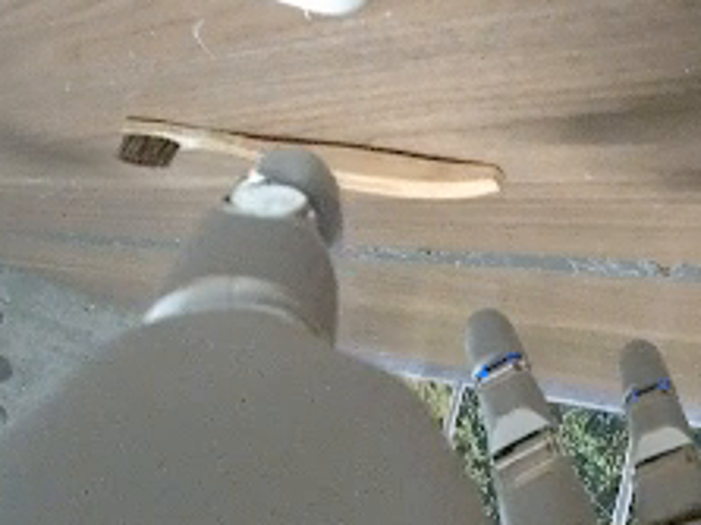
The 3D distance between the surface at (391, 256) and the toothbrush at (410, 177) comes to 5.7 inches.
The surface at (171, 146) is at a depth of 14.5 inches.
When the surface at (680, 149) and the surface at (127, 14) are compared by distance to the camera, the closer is the surface at (680, 149).
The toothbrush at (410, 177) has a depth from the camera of 11.5 inches.
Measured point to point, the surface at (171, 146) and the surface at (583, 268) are 7.6 inches apart.
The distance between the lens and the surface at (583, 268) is 13.2 inches.
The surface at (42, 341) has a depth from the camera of 39.6 inches.
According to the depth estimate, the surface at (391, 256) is 17.1 inches from the camera.
